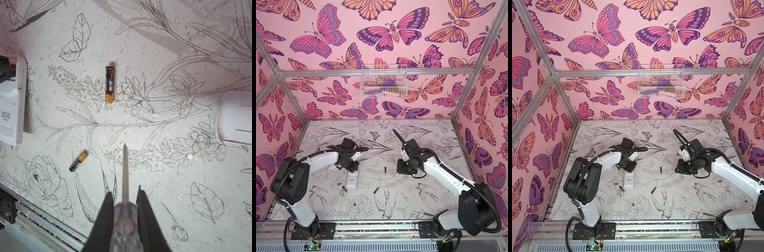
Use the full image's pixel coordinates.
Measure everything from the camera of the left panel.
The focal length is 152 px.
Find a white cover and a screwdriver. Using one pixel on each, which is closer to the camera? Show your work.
White cover: at (244, 118), depth ~ 14.6 cm
Screwdriver: at (123, 225), depth ~ 6.8 cm
Depths: 6.8 < 14.6
Closer: screwdriver
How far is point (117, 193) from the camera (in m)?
0.231
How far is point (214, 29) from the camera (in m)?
0.143
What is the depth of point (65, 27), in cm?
21.3
